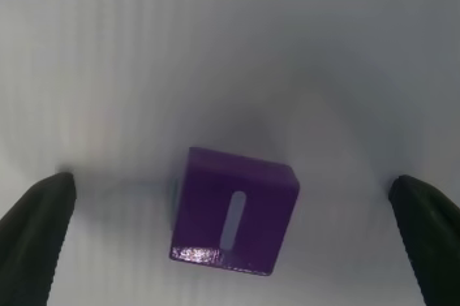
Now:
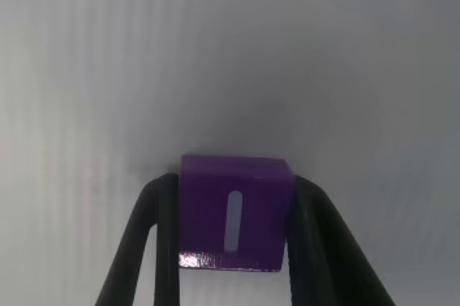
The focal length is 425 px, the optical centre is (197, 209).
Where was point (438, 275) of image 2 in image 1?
hidden
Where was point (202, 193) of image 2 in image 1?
moved
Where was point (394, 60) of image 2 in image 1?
[386, 68]
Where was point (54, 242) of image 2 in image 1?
hidden
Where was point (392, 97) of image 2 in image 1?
[385, 105]
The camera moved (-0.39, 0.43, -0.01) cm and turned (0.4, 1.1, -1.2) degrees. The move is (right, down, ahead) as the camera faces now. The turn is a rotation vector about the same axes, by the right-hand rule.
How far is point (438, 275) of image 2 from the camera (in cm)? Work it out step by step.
Same point in image 1: hidden, so can't triangulate
Depth ≈ 13.8 cm
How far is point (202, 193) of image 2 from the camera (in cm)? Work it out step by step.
Same point in image 1: it moved, so can't triangulate
Depth ≈ 10.9 cm
